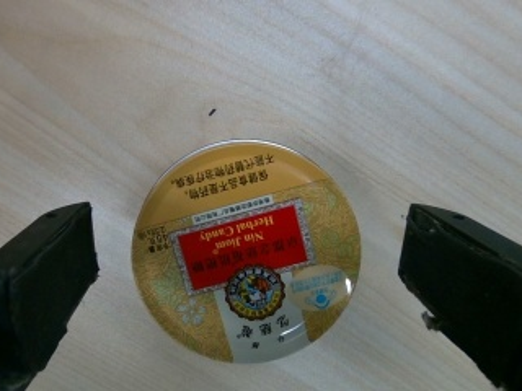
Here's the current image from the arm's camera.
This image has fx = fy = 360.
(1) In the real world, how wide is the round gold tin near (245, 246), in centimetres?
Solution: 6.9 centimetres.
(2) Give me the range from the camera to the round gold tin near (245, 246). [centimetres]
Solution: 10.7 centimetres.
